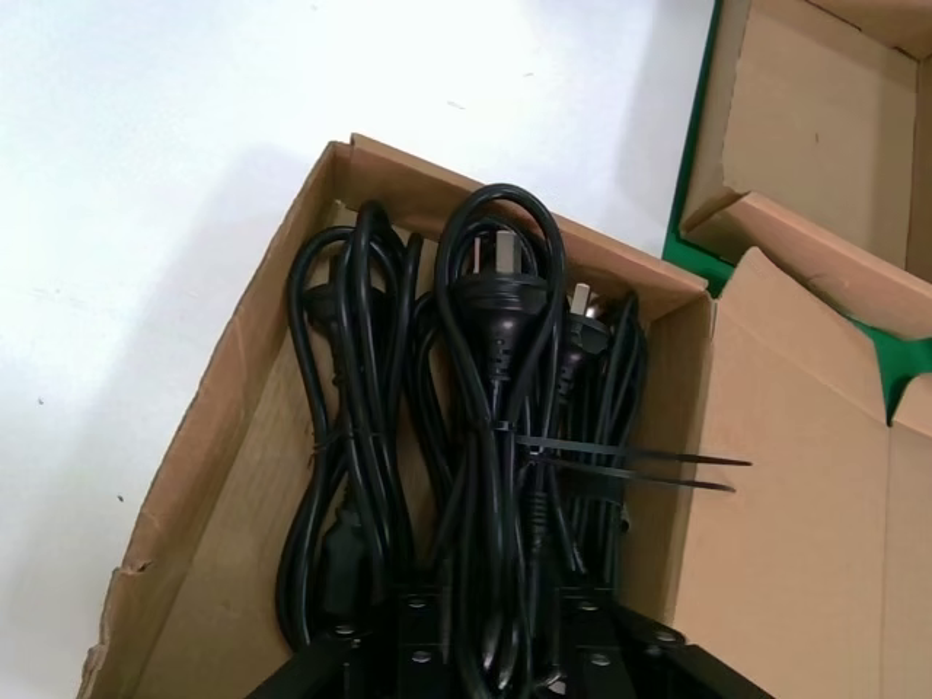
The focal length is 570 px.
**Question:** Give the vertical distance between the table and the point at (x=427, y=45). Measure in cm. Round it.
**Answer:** About 0 cm.

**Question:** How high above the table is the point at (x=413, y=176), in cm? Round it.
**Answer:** About 5 cm.

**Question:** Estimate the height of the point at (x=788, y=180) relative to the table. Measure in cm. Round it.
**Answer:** About 0 cm.

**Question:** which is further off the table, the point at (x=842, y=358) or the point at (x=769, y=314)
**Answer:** The point at (x=769, y=314).

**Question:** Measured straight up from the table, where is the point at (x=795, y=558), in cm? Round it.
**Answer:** About 3 cm.

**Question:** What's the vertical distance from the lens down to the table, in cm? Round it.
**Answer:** About 27 cm.

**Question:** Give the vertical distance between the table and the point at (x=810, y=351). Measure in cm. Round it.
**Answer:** About 3 cm.

